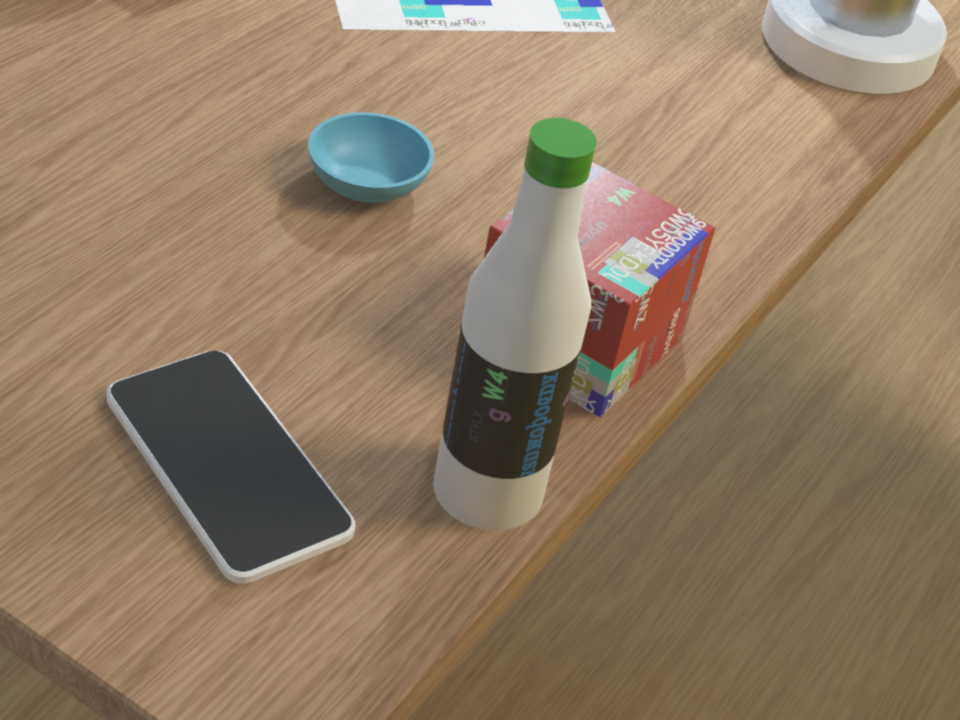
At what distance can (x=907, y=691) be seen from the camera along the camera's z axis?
1820mm

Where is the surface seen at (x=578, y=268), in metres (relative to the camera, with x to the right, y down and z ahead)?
(0.046, -0.043, 0.756)

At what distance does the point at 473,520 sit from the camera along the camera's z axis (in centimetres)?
84.7

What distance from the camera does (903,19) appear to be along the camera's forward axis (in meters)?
1.214

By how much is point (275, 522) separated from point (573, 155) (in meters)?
0.253

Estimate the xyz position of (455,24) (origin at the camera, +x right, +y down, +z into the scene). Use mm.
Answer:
(-18, -251, 1211)

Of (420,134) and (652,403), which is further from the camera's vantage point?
(420,134)

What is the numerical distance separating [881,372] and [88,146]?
143.2 cm

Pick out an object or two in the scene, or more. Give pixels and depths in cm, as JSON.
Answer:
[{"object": "bowl", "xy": [370, 156], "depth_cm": 106.7}]

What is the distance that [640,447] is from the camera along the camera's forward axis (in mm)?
931

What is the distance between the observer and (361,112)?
3.490 ft

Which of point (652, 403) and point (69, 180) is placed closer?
point (652, 403)

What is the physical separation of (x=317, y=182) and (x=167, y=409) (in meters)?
0.235

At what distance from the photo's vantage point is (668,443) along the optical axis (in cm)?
205.7

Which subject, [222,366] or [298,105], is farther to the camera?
[298,105]

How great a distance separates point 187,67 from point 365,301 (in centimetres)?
26.3

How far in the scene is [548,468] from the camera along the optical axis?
2.757 feet

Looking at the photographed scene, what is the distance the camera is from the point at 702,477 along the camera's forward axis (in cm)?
202.1
